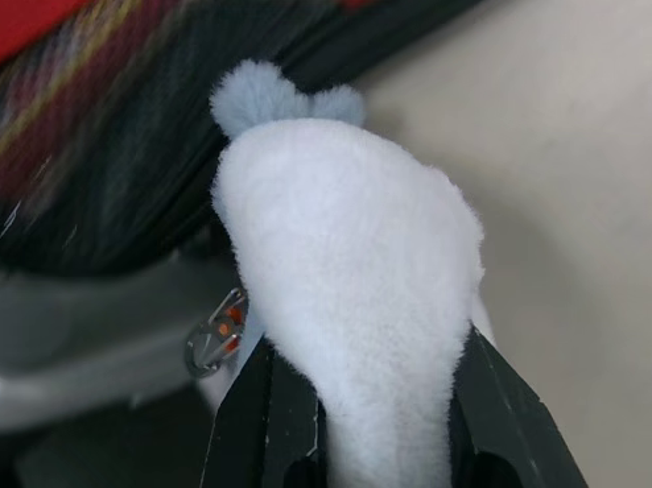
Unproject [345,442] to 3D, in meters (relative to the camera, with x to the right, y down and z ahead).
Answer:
(0.002, 0.025, 0.064)

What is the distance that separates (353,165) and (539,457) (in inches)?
1.84

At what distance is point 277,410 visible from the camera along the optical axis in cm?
6.3

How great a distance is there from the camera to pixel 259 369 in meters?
0.07

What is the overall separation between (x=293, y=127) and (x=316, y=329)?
0.125 ft

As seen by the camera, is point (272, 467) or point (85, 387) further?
point (85, 387)

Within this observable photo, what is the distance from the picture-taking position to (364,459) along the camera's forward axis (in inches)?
2.52

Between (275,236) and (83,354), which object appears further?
(83,354)

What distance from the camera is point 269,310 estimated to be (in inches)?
2.84

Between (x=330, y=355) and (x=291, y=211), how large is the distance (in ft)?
0.07

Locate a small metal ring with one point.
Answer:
(221, 327)

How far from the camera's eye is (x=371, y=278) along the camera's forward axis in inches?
2.79

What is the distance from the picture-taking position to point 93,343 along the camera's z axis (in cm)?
26.8

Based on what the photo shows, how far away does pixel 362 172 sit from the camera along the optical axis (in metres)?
0.08

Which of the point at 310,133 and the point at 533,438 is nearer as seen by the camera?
the point at 533,438

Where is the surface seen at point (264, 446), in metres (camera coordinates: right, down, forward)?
(-0.007, 0.024, 0.060)

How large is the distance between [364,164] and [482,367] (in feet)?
0.11

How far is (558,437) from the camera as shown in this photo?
0.211 feet
